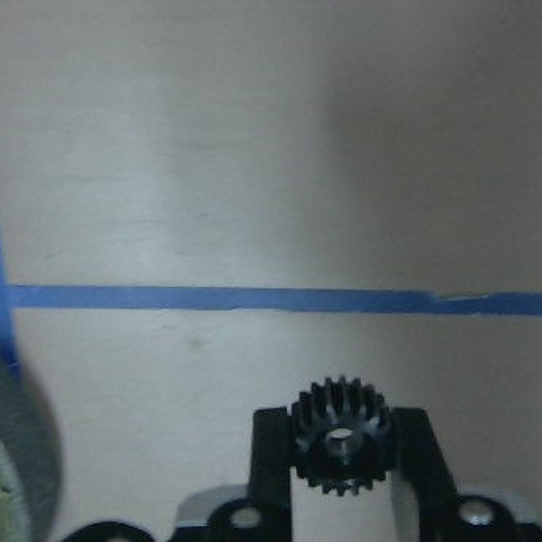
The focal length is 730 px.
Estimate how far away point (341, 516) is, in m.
0.32
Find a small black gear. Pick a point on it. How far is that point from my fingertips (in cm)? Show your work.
Where the fingertips would meet: at (339, 454), depth ≈ 16.0 cm
Small black gear: at (344, 434), depth ≈ 16.3 cm
Ahead = object depth − fingertip depth = 16.3 − 16.0 = 0.3 cm
Right of the fingertips ≈ 0.1 cm
Down from the fingertips ≈ -0.4 cm
Straight-line distance = √(ahead² + right² + down²) = √(0.3² + 0.1² + (-0.4)²) = 0.5 cm
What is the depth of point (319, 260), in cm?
28.7
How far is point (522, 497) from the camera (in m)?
0.31
